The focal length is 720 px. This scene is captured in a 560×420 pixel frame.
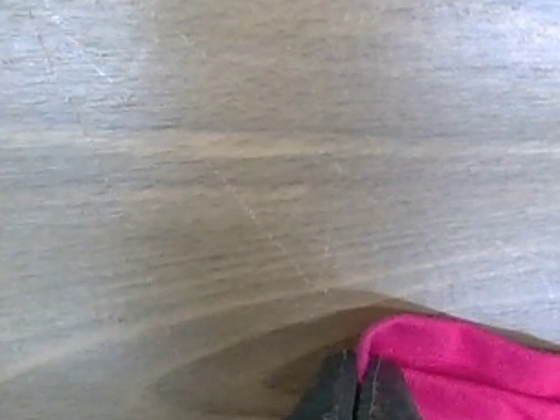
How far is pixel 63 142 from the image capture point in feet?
0.45

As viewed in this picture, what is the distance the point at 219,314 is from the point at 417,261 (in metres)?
0.04

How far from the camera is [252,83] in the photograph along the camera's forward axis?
0.446 feet

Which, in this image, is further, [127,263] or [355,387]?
[127,263]

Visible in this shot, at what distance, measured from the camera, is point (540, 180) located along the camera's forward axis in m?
0.14

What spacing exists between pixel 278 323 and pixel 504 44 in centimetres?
7.1

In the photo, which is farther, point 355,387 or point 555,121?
point 555,121

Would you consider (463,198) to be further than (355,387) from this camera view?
Yes

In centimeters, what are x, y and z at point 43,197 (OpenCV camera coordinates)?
(-4.2, -0.2, 13.9)

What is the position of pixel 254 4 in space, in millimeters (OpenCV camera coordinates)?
(-4, -36, 133)

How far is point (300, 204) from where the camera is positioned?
14.2cm

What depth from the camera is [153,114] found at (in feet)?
0.45

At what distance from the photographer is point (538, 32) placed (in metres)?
0.14

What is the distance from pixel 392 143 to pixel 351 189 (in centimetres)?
1.2

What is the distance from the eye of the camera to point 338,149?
0.458 feet

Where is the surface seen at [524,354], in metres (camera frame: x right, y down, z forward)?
(0.053, 0.031, 0.149)

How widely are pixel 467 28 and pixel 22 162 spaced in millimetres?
84

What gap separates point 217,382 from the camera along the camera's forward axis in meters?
0.15

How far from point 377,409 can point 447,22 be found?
0.07 metres

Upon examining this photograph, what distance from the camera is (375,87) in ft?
0.45

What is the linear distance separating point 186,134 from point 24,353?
53mm
